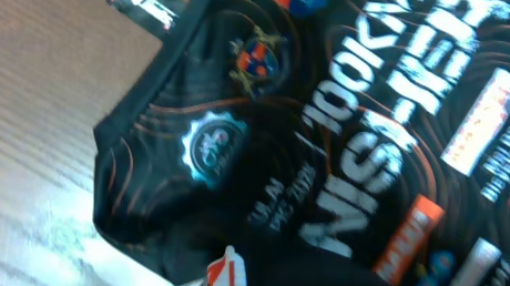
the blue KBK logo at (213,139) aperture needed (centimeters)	3.7
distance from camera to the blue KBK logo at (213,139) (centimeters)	26.7
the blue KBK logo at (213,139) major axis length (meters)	0.053
